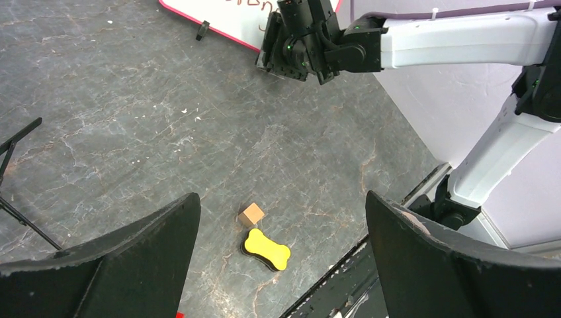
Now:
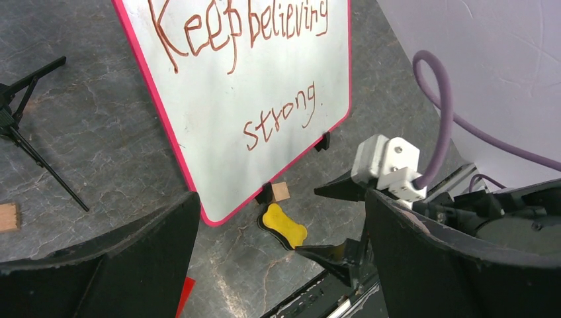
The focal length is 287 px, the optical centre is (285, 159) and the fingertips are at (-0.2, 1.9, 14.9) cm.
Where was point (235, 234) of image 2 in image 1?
[220, 263]
